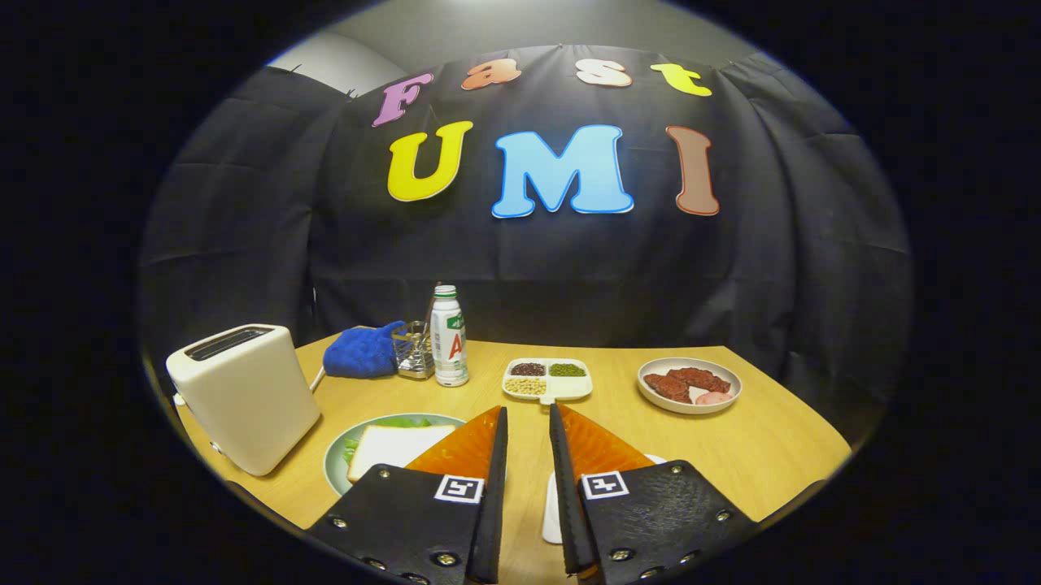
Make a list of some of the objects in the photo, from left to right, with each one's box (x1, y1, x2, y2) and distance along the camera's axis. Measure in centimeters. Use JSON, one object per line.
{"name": "blue cloth", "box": [323, 321, 404, 379], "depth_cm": 43.2}
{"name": "metal wire rack", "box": [391, 321, 433, 379], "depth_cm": 46.3}
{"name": "white bottle", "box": [430, 285, 468, 387], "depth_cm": 42.9}
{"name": "blue letter M", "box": [492, 125, 634, 218], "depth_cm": 57.3}
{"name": "white divided dish", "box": [502, 358, 593, 405], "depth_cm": 43.6}
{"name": "white bowl", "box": [638, 358, 742, 414], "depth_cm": 49.3}
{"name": "red meat slice", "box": [644, 374, 692, 404], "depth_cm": 40.1}
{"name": "red meat slice", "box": [668, 367, 730, 392], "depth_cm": 40.8}

